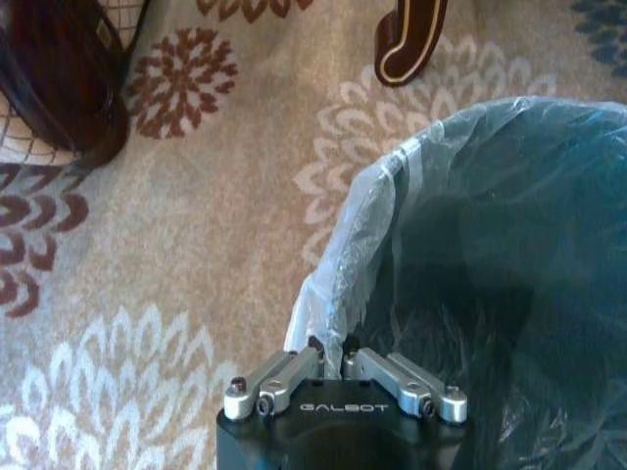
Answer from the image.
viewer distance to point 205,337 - 42 centimetres
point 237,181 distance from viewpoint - 51 centimetres
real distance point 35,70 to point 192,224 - 24 centimetres
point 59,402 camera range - 41 centimetres
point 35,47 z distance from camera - 40 centimetres
